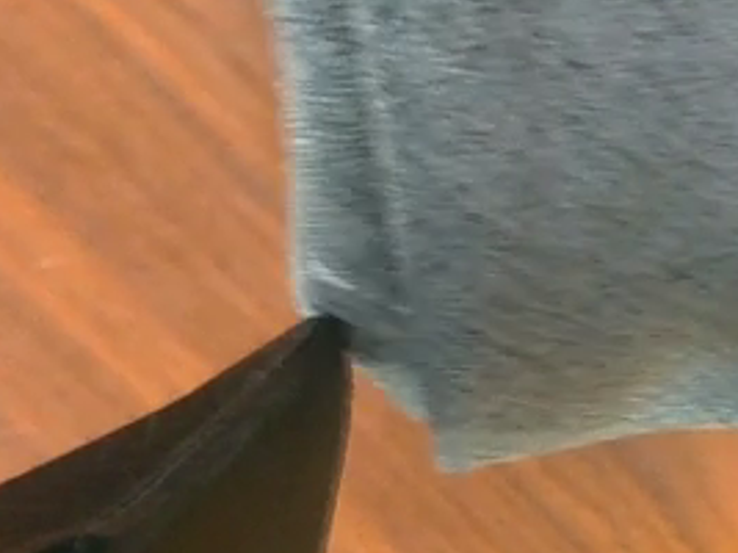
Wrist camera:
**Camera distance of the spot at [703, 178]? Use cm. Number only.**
13.1

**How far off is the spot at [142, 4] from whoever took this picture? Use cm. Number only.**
15.1

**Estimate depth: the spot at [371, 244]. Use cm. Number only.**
15.6

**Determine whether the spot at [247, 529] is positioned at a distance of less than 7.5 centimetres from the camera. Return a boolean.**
False

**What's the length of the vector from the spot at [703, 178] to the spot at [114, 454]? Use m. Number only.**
0.075

